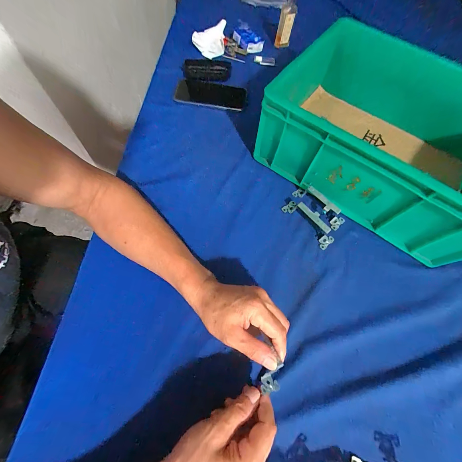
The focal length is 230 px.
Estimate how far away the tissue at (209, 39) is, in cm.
59.2
